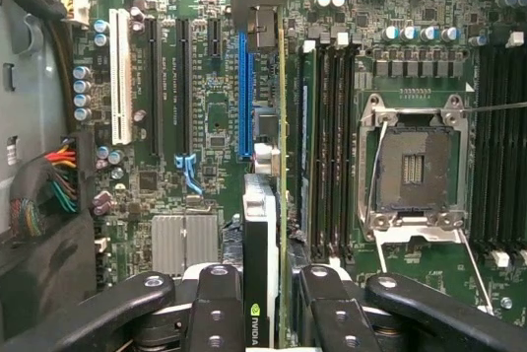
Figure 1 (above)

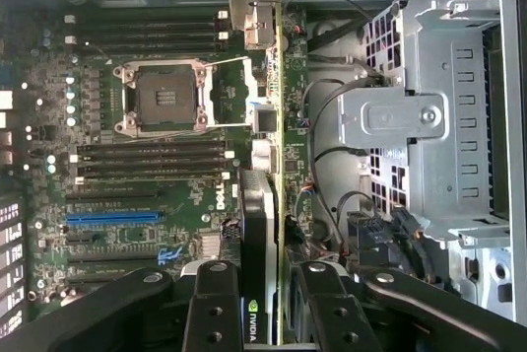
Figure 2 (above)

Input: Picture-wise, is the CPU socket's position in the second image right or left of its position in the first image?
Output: left
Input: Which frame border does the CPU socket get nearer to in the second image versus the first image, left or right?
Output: left
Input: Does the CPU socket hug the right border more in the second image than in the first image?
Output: no
